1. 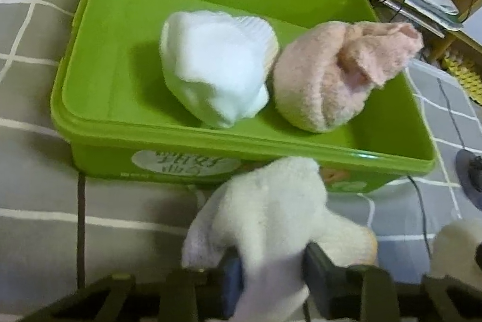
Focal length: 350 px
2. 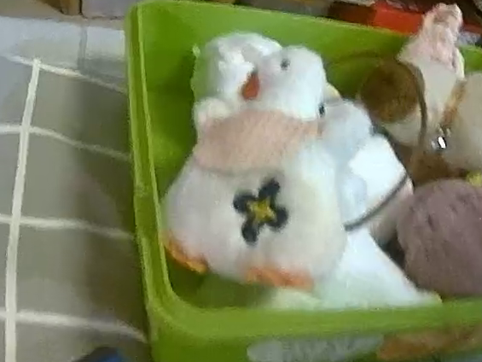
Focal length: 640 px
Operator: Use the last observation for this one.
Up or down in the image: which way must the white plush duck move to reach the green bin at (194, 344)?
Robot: down
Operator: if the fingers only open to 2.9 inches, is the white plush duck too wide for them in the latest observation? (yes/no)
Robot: no
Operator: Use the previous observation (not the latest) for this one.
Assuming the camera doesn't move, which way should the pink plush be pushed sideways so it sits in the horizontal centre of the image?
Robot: left
